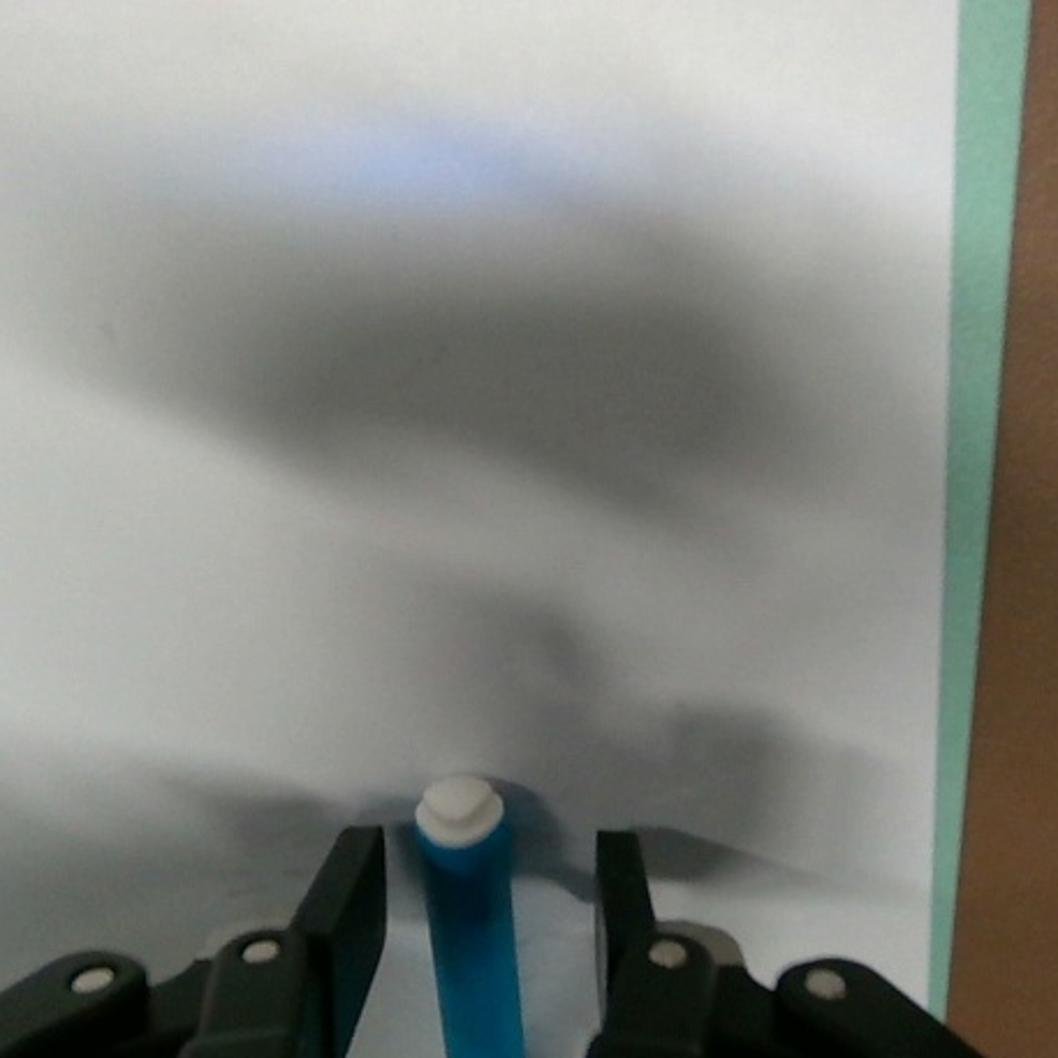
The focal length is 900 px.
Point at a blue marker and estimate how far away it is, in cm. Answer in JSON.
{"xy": [459, 816], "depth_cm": 15.1}
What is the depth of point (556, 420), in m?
0.139
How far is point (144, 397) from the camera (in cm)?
13.9
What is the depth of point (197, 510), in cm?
14.6
